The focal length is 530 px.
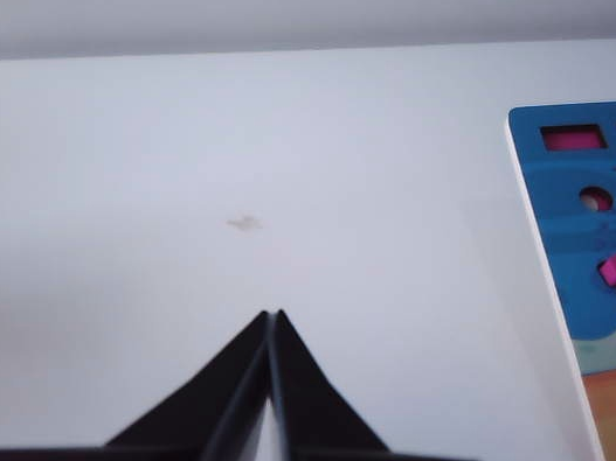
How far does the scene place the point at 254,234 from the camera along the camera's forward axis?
355 mm

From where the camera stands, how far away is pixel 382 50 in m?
0.519

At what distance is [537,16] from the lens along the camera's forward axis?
19.33 inches

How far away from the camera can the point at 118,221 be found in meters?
0.360

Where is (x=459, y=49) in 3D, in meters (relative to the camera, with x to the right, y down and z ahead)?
(0.147, -0.175, 0.521)

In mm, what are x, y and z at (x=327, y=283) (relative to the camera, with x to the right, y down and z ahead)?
(12, 33, 330)

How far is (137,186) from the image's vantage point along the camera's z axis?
1.255ft

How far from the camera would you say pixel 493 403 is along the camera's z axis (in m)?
0.290

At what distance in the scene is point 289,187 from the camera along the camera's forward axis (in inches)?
15.05

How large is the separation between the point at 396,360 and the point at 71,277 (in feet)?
0.676

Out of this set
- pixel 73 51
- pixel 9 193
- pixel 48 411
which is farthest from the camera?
pixel 73 51

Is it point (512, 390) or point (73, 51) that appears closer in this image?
point (512, 390)

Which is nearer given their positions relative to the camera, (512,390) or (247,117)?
(512,390)

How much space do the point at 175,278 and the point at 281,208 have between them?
8.7 centimetres

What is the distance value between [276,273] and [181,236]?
71 millimetres

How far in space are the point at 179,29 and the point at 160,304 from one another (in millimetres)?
284

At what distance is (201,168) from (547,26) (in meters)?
0.349

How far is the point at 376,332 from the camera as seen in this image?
1.025 ft

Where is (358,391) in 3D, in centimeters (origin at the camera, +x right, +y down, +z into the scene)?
(2.8, 8.9, 29.1)

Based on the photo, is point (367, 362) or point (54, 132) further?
point (54, 132)

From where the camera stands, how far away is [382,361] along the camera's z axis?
0.989 ft

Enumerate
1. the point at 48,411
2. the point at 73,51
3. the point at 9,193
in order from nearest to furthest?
the point at 48,411 < the point at 9,193 < the point at 73,51

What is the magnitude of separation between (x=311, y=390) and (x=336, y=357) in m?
0.225
